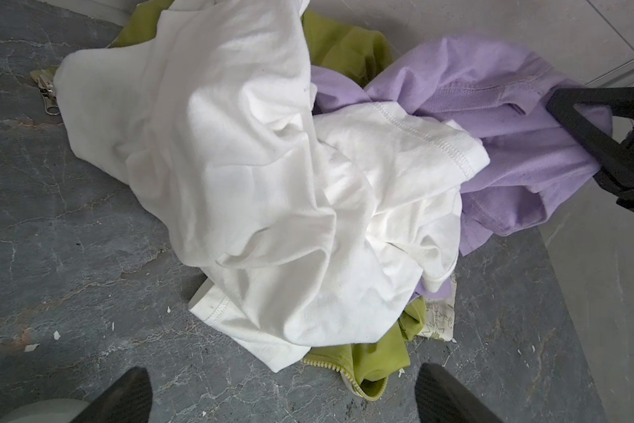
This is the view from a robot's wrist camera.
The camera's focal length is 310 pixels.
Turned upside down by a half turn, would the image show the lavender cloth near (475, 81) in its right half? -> No
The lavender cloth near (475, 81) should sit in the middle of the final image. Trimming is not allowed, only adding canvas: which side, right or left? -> Right
